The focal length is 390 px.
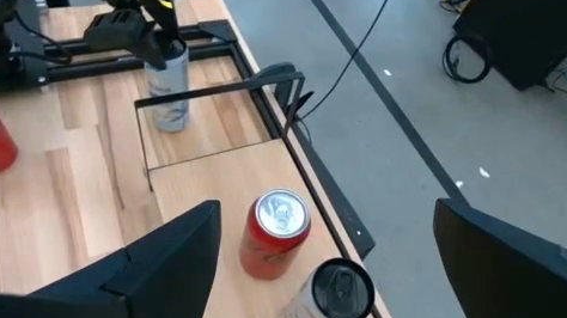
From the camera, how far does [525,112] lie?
6.932 ft

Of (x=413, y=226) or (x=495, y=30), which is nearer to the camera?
(x=413, y=226)

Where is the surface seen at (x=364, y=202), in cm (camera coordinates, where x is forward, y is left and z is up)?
(159.3, -33.4, -17.9)

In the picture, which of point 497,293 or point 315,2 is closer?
point 497,293

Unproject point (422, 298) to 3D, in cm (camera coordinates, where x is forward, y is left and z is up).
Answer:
(140.3, -50.8, -50.6)

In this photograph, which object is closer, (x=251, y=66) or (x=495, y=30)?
(x=251, y=66)

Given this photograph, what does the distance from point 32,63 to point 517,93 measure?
2.387 metres

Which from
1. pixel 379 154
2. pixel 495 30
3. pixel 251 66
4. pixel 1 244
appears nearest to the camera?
pixel 1 244

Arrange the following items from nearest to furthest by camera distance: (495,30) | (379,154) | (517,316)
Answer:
(517,316) < (379,154) < (495,30)

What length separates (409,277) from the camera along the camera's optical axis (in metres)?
1.439

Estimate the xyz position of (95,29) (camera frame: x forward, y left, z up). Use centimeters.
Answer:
(39.4, 19.2, 13.2)

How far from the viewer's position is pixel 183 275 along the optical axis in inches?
3.15

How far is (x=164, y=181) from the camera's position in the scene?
517mm

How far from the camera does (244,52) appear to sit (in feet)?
2.437

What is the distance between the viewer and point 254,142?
2.085ft

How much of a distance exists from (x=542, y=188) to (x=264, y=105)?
5.697 ft

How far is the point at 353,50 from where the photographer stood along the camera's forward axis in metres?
2.148

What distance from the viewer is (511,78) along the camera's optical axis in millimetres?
2224

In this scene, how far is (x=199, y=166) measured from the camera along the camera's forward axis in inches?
21.22

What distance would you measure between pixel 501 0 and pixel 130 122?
2216 mm

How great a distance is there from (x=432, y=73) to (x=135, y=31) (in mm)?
2062

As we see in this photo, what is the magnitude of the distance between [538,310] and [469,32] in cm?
241.2

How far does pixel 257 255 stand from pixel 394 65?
194.9cm
